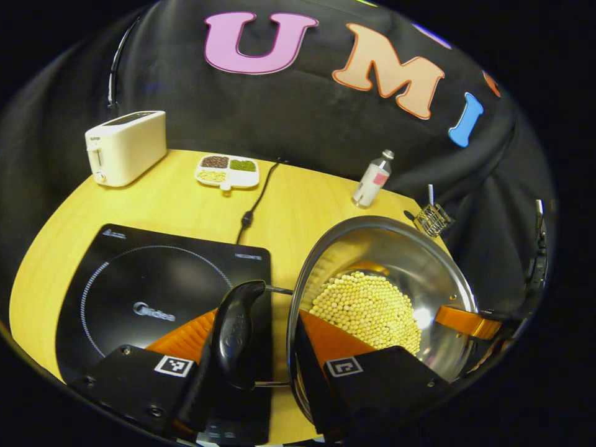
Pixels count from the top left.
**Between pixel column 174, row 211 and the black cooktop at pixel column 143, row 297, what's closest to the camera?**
black cooktop at pixel column 143, row 297

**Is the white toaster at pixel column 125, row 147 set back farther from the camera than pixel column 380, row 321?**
Yes

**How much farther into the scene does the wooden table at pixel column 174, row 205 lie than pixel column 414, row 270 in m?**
0.099

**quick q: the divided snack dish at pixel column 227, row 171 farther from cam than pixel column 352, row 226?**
Yes

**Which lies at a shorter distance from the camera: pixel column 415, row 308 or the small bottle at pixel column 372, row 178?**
pixel column 415, row 308

